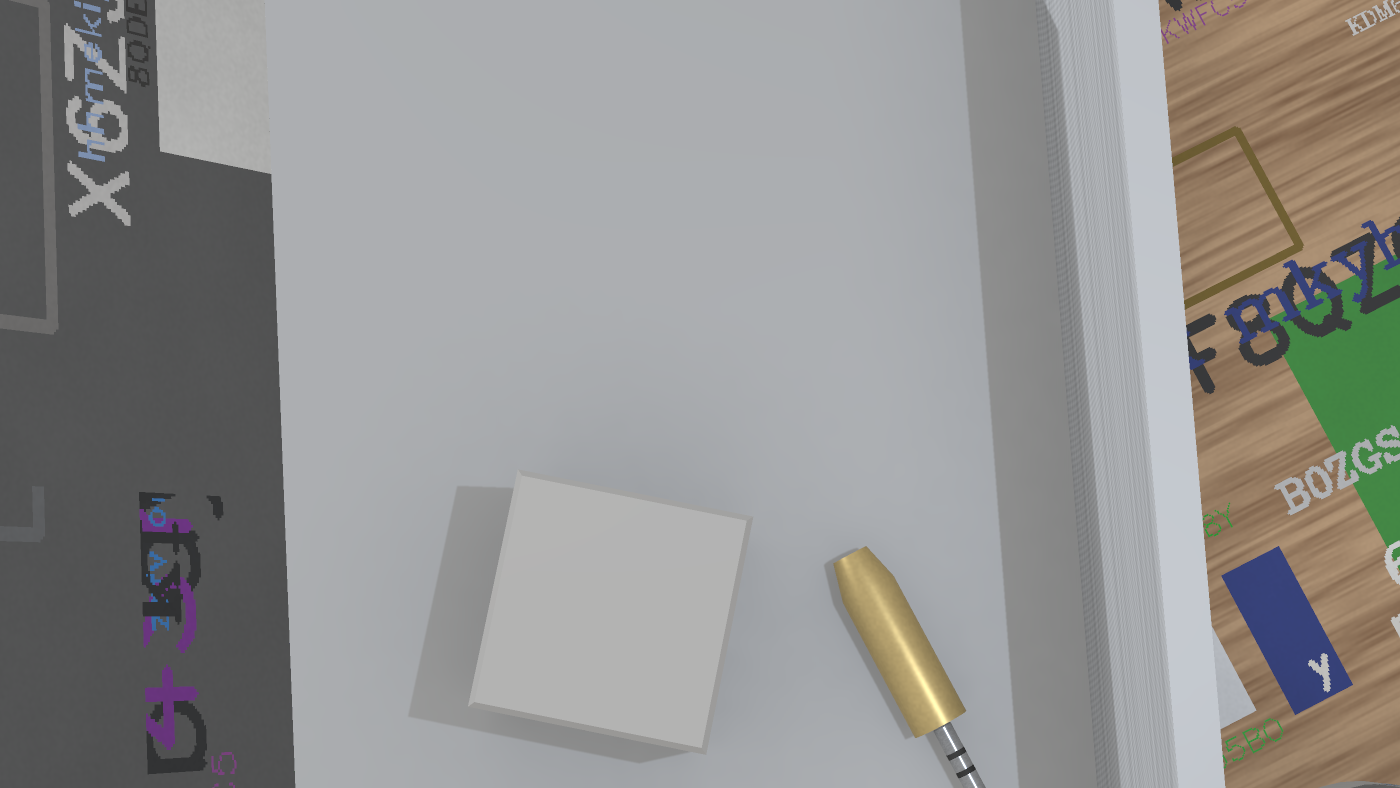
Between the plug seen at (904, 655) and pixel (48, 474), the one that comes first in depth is pixel (48, 474).
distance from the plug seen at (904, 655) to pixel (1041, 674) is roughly 2.8 centimeters
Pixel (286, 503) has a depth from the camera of 43.9 centimeters.
